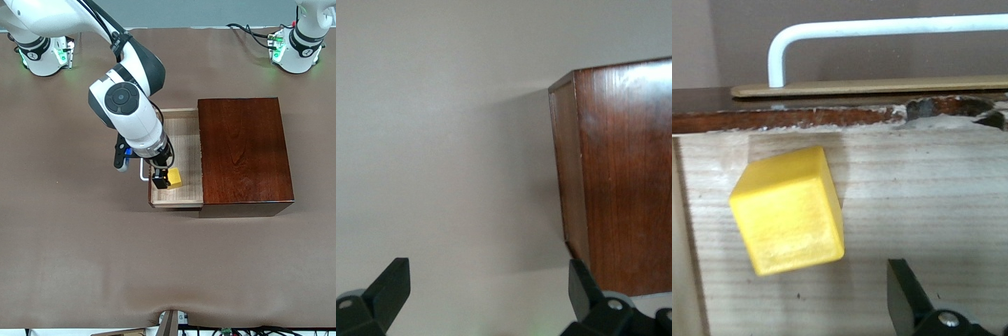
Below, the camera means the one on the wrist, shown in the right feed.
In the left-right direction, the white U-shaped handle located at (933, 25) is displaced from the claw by 7.2 centimetres right.
